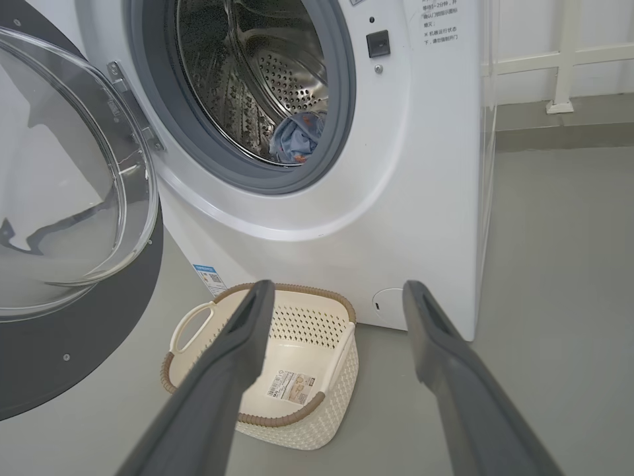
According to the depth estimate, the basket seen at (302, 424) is 13.8 inches from the camera.
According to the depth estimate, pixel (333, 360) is 15.1 inches from the camera.
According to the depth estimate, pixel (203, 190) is 21.5 inches from the camera.
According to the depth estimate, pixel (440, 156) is 12.9 inches from the camera.
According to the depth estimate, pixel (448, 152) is 12.7 inches from the camera.
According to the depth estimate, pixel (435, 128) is 12.4 inches from the camera.
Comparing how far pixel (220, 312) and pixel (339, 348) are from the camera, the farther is pixel (220, 312).
